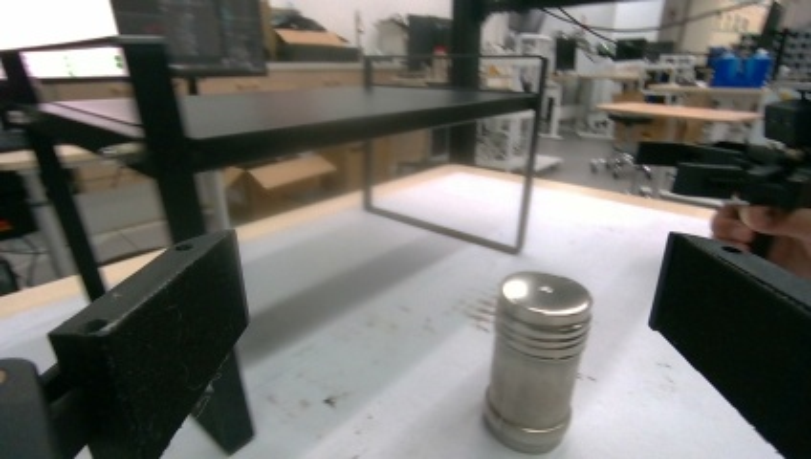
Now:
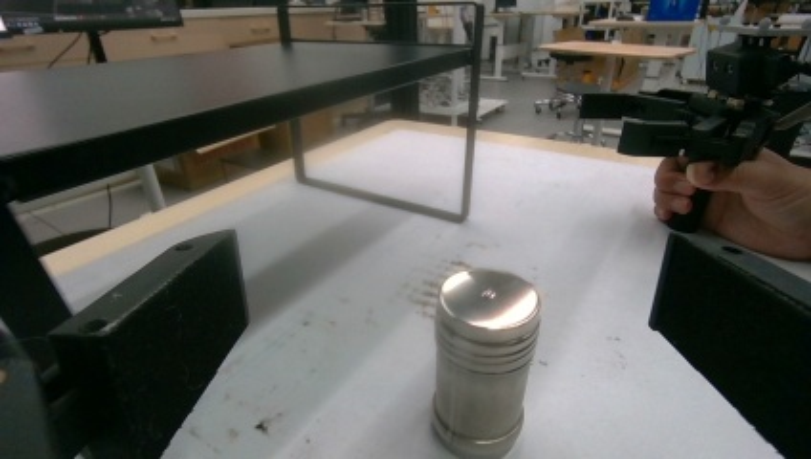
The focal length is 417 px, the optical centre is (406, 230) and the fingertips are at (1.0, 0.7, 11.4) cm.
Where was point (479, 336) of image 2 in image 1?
[535, 319]
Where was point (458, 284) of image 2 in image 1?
[517, 280]
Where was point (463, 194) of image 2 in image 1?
[519, 229]
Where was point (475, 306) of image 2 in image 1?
[533, 297]
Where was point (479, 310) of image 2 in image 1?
[536, 300]
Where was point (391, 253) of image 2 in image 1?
[448, 274]
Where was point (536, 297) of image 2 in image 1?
[588, 295]
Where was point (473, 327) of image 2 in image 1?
[530, 312]
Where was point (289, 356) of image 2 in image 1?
[355, 349]
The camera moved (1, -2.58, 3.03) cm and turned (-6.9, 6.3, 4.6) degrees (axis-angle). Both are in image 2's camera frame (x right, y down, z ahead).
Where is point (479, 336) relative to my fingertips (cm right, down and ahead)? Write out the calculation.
Same point in image 1: (535, 319)
Lens distortion: small
Without the rotation = (535, 319) rotated by (6.9, -6.3, -4.6) degrees = (489, 258)
Disparity in y = 258 - 336 = -78 px
Pixels from centre = 258 - 230 = 28 px
Depth = (focal length * move down - pixels from centre * move ahead) / disparity = (417 * (-2.58) - 28 * 3.03) / (-78) = (-1075.86 - 84.84) / (-78) = -1160.7 / (-78) = 14.9 cm
Right of the camera = (x - centre x) * depth / focal length = (479 - 406) * 14.9 / 417 = 2.6 cm
Down from the camera = (y - centre y) * depth / focal length = (336 - 230) * 14.9 / 417 = 3.8 cm
Offset = (right, down, depth) - fingertips = (2.6, 3.8, 14.9) - (1.0, 0.7, 11.4) = (1.6, 3.1, 3.5) cm
Between the fingers? no
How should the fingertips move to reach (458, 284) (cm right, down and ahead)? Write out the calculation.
Same point in image 1: (517, 280)
Lens distortion: small
Without the rotation = (517, 280) rotated by (6.9, -6.3, -4.6) degrees = (470, 222)
Disparity in y = 222 - 284 = -62 px
Pixels from centre = 222 - 230 = -8 px
Depth = (focal length * move down - pixels from centre * move ahead) / disparity = (417 * (-2.58) - (-8) * 3.03) / (-62) = (-1075.86 - (-24.24)) / (-62) = -1051.62 / (-62) = 17.0 cm
Right of the camera = (x - centre x) * depth / focal length = (458 - 406) * 17.0 / 417 = 2.1 cm
Down from the camera = (y - centre y) * depth / focal length = (284 - 230) * 17.0 / 417 = 2.2 cm
Offset = (right, down, depth) - fingertips = (2.1, 2.2, 17.0) - (1.0, 0.7, 11.4) = (1.1, 1.5, 5.6) cm
Between the fingers? no
